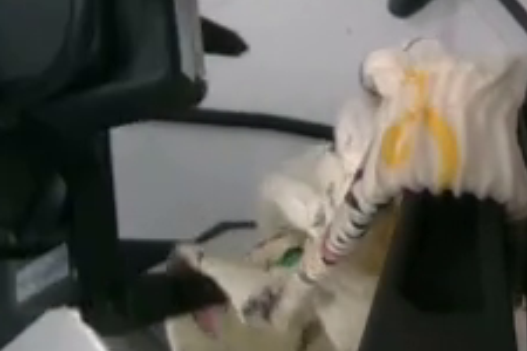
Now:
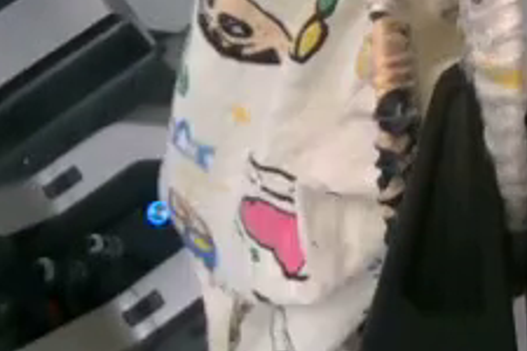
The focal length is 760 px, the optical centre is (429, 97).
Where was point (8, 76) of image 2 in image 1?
out of view
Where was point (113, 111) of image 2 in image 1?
out of view
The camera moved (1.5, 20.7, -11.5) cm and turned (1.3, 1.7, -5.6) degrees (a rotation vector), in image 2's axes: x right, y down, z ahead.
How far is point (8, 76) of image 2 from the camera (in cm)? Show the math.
In image 1: out of view, so can't triangulate
Estimated depth ≈ 52.3 cm
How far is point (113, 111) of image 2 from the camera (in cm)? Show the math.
In image 1: out of view, so can't triangulate
Estimated depth ≈ 54.6 cm
